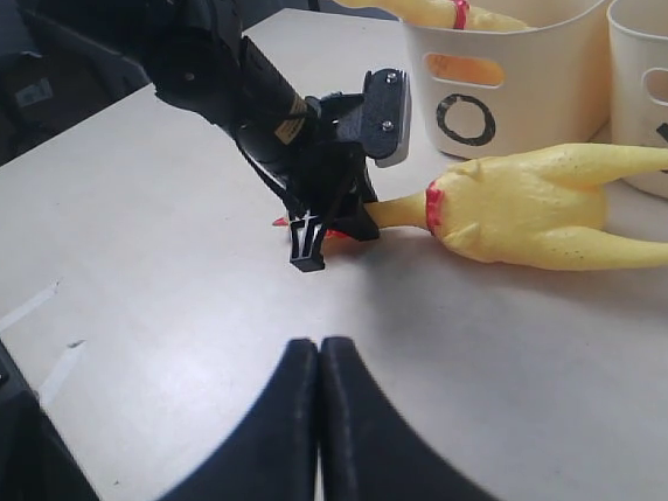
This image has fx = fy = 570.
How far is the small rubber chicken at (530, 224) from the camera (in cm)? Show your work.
True span ≈ 8.5 cm
Endpoints: (530, 152), (530, 265)
Apparent span = 265 - 152 = 113 px
Depth = focal length × true span / apparent span = 570 × 8.5 / 113 = 42.9 cm
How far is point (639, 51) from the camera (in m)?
0.401
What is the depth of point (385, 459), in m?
0.073
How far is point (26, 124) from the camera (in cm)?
182.6
